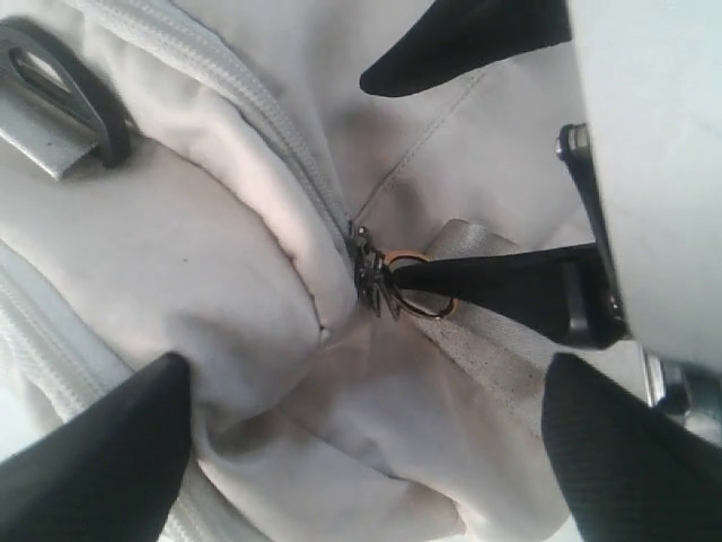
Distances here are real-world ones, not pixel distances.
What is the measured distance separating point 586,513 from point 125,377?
90 mm

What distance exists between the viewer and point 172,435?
10.8 cm

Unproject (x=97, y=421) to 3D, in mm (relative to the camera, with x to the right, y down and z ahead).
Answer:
(-41, 28, 88)

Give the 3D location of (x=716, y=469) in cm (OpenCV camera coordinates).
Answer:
(4.8, 3.0, 7.5)

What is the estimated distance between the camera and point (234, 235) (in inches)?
5.14

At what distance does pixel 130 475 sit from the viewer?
92 mm

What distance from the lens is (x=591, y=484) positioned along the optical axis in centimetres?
9.8

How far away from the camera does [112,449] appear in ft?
0.282

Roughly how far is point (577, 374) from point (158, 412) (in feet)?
0.254

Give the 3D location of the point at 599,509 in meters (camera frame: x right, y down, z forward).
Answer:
(0.041, 0.045, 0.095)

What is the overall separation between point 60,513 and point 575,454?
0.277 ft

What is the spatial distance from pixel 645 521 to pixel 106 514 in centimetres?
7.9

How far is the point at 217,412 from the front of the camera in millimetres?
118

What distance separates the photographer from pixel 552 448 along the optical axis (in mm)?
114

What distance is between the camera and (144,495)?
9.8 centimetres

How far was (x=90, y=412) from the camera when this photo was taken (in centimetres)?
9.1
